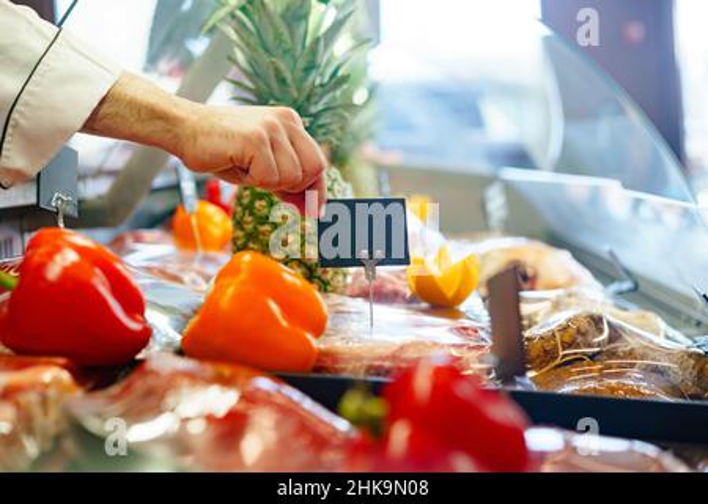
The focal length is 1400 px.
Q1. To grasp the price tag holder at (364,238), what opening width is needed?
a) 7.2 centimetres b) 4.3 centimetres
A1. a

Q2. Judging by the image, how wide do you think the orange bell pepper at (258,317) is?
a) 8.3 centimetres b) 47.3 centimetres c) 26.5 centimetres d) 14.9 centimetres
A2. a

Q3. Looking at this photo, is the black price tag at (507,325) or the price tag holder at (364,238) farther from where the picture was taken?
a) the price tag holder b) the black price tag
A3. a

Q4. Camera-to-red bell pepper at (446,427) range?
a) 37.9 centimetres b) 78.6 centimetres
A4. b

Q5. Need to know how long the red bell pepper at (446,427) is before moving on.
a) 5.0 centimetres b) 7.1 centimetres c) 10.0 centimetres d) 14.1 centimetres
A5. c

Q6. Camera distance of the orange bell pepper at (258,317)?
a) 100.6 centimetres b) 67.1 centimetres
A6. a

